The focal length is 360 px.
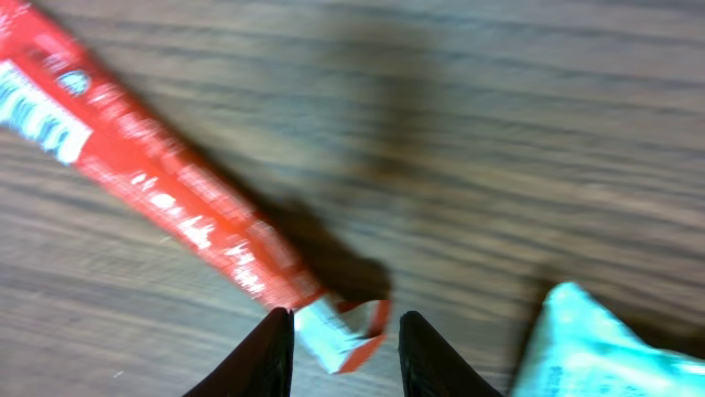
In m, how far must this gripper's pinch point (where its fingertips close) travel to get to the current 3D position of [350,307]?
0.028

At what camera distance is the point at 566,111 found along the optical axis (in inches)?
4.03

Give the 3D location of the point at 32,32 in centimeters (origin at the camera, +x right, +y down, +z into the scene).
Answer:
(-9.1, -4.7, 10.2)

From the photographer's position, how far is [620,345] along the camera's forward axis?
0.097 metres

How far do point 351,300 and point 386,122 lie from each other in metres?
0.064

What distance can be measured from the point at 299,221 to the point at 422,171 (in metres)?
0.044

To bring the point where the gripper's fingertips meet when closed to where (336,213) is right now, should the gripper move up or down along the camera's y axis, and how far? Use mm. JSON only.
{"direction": "up", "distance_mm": 29}

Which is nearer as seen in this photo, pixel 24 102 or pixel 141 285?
pixel 24 102

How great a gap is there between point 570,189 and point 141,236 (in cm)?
14.5

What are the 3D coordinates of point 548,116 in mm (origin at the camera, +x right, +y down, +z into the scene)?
(58, -23, 103)

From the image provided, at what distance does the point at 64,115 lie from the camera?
0.333 ft

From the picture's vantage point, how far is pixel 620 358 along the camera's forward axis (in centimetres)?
9.8

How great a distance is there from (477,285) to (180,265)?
10.6 centimetres

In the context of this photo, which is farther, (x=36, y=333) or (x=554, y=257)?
(x=36, y=333)

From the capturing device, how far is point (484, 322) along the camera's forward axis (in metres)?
0.128

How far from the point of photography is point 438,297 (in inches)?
4.95

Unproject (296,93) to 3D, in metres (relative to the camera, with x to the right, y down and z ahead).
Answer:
(-0.016, -0.031, 0.107)

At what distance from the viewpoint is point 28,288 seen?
13.9 centimetres

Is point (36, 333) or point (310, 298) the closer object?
point (310, 298)

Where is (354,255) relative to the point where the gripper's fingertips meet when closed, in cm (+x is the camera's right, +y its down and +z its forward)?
(0.2, -1.5, 2.8)

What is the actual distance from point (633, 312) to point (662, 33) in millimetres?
89

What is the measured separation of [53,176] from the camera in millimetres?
122

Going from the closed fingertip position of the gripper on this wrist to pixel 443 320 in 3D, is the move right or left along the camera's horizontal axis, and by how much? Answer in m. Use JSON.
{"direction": "right", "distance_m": 0.034}

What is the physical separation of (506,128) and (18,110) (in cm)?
14.3

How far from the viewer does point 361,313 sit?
0.118m
